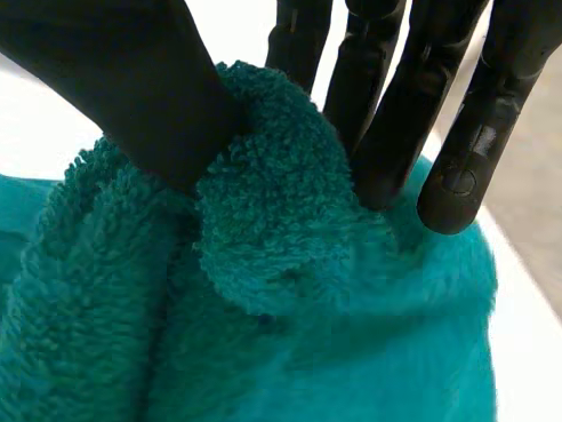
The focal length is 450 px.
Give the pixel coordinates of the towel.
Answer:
(280, 237)

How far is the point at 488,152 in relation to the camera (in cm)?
11.2

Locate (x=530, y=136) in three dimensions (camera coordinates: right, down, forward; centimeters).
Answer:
(39.3, -11.7, 68.4)

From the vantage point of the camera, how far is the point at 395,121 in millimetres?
124

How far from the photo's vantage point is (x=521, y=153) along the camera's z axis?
2.260ft

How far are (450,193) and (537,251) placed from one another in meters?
0.615

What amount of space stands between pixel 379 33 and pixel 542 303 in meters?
0.583

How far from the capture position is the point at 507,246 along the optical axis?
65.1cm

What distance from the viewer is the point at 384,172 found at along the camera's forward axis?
0.123 m

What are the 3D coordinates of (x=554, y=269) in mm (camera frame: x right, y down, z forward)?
(383, 82, 603)

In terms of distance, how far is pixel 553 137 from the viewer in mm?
655

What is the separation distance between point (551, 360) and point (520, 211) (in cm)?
26.1

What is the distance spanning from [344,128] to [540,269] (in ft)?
1.982

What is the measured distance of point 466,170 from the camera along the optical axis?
0.112 metres

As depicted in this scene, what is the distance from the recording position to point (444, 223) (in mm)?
116

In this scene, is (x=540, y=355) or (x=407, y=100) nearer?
(x=407, y=100)
